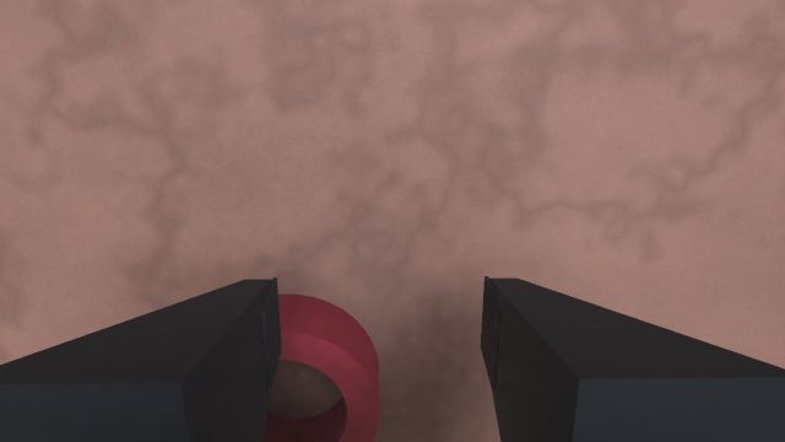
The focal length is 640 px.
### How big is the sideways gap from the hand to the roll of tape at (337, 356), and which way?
left 1.1 cm

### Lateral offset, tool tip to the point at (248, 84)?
left 3.1 cm

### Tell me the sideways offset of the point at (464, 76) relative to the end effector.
right 2.0 cm

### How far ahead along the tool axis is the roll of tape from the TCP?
1.7 cm

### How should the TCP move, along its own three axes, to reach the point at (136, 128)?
left 5.9 cm / up 3.1 cm / forward 3.6 cm

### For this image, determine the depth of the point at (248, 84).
15.1 cm

